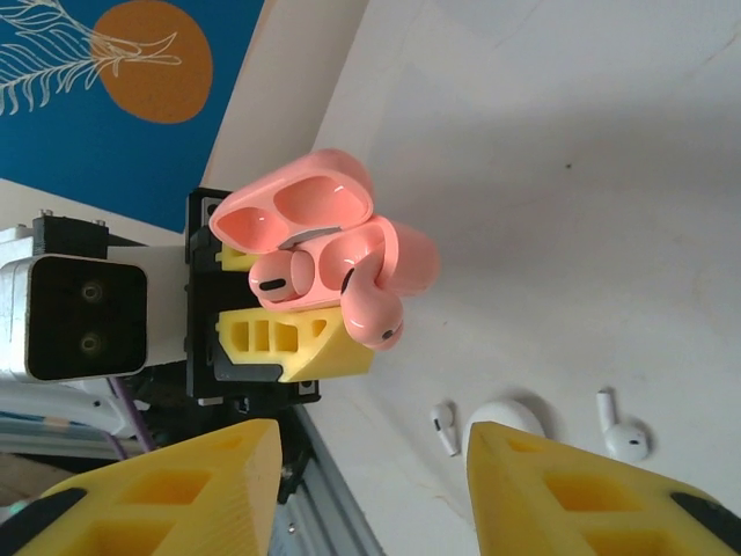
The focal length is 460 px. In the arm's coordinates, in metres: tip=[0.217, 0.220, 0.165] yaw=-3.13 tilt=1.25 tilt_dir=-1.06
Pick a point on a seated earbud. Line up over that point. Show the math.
Seated earbud: at (281, 277)
Spot straight below the gripper: (715, 486)
Gap right in the image ≈ -0.031 m
Gap up in the image ≈ 0.049 m
Image right, in the arm's axes = (cos(yaw), sin(yaw)) = (cos(-3.13), sin(-3.13)) = (-1.000, -0.012)
Image up, in the arm's axes = (-sin(yaw), cos(yaw)) = (0.012, -1.000)
Move = gap right · image right + gap up · image up = -0.031 · (-1.000, -0.012) + 0.049 · (0.012, -1.000) = (0.032, -0.049) m
Target = tip + move = (0.217, 0.220) + (0.032, -0.049) = (0.249, 0.171) m
Length of the move = √(0.032² + (-0.049)²) = 0.059 m
Already lined up (within 0.02 m)? 0.059 ≥ 0.02, so no
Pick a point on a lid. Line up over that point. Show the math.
Lid: at (317, 196)
Spot straight below the gripper: (715, 486)
Gap right in the image ≈ -0.004 m
Gap up in the image ≈ 0.060 m
Image right, in the arm's axes = (cos(yaw), sin(yaw)) = (cos(-3.13), sin(-3.13)) = (-1.000, -0.012)
Image up, in the arm's axes = (-sin(yaw), cos(yaw)) = (0.012, -1.000)
Move = gap right · image right + gap up · image up = -0.004 · (-1.000, -0.012) + 0.060 · (0.012, -1.000) = (0.005, -0.060) m
Target = tip + move = (0.217, 0.220) + (0.005, -0.060) = (0.222, 0.160) m
Length of the move = √(0.005² + (-0.060)²) = 0.060 m
Already lined up (within 0.02 m)? 0.060 ≥ 0.02, so no
